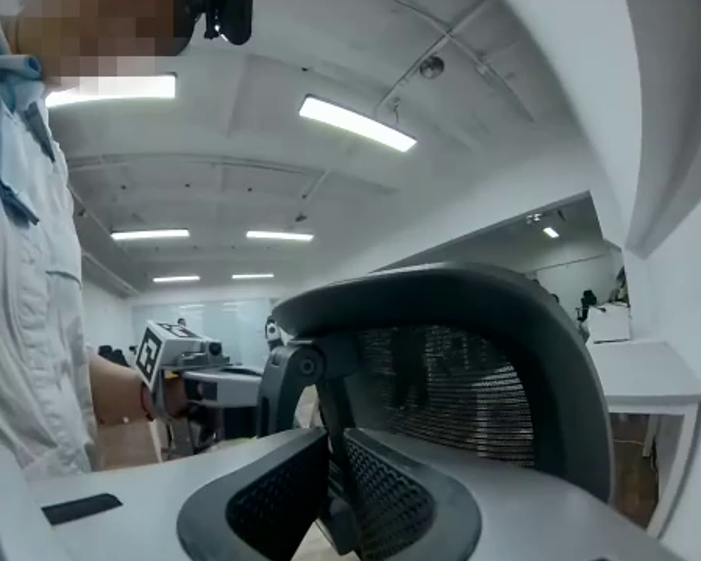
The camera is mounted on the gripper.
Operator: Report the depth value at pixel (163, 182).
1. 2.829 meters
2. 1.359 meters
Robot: 1
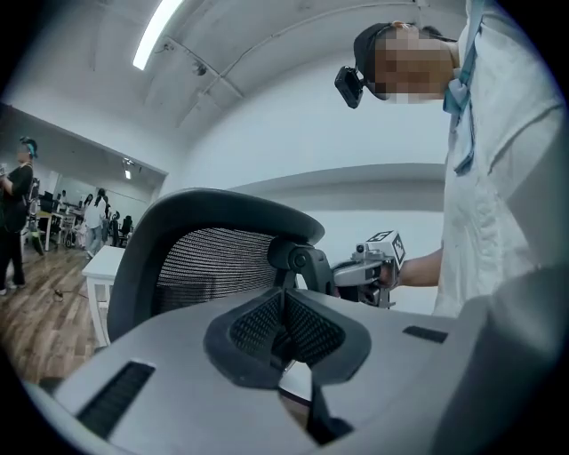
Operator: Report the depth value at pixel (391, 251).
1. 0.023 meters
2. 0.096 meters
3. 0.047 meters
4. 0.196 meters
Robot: 4
